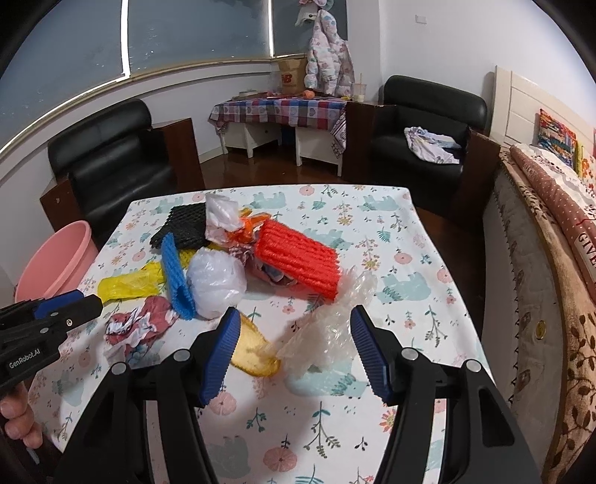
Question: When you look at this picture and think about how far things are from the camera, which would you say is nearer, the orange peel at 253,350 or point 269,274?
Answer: The orange peel at 253,350.

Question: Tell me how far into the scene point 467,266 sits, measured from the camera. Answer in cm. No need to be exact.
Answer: 85 cm.

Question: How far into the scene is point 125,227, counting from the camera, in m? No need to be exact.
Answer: 0.32 m.

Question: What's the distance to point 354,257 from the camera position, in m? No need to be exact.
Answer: 0.26 m.

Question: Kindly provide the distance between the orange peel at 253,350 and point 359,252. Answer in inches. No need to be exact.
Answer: 6 in.

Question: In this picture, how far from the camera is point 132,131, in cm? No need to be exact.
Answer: 109 cm.

